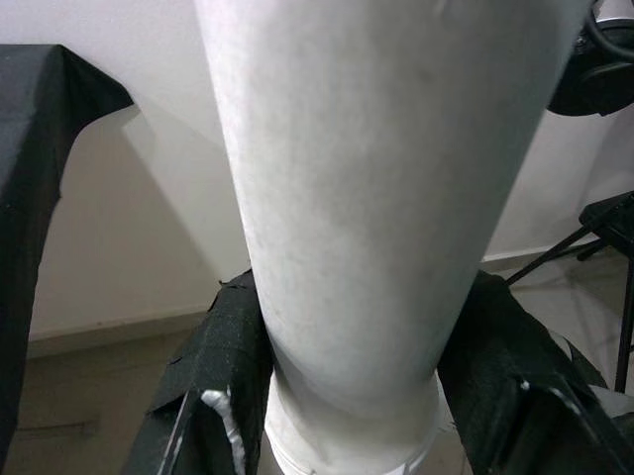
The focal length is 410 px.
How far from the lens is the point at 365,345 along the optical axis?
62 mm

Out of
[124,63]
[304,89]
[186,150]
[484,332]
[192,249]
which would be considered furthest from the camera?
[192,249]

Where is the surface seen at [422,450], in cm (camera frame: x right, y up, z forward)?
(2.6, -5.4, 10.1)

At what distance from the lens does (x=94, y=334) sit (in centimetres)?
89.8

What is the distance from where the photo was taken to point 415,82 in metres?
0.047

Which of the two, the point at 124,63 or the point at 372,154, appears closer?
the point at 372,154

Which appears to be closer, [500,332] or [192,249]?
[500,332]

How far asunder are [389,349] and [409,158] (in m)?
0.030

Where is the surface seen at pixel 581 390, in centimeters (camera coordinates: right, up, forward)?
(3.9, -2.3, 6.0)

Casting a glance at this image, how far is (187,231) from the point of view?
0.817m

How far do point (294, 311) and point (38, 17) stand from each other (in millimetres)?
625

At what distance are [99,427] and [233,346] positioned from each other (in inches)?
39.52

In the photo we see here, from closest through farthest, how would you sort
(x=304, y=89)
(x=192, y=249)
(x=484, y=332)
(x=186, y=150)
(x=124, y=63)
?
1. (x=304, y=89)
2. (x=484, y=332)
3. (x=124, y=63)
4. (x=186, y=150)
5. (x=192, y=249)

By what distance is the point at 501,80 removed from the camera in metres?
0.050

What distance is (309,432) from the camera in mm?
90

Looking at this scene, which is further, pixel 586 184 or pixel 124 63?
pixel 586 184

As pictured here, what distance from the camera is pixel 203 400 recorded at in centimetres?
5.9

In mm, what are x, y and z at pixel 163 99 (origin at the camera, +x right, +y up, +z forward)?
(-238, 210, 615)

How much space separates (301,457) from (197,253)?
0.812 metres

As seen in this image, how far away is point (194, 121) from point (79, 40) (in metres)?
0.184

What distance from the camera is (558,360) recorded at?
63mm

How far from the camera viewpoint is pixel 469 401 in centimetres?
7.0
